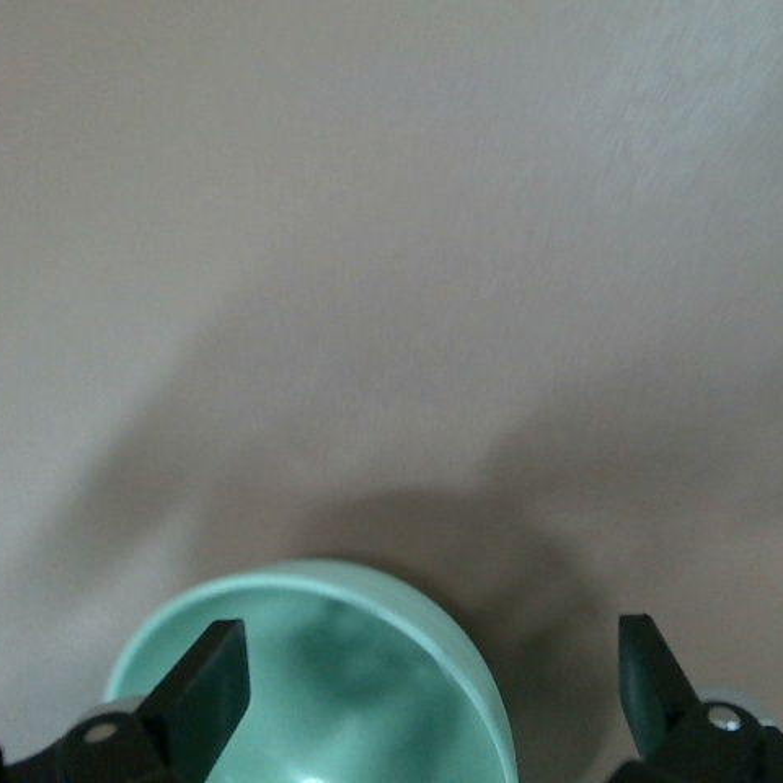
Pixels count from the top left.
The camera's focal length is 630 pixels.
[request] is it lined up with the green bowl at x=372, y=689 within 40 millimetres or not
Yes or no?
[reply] no
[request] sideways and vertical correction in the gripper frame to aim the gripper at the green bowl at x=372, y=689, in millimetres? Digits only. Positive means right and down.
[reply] (-27, 57)
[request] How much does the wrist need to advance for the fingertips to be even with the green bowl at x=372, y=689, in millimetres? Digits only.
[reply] 63
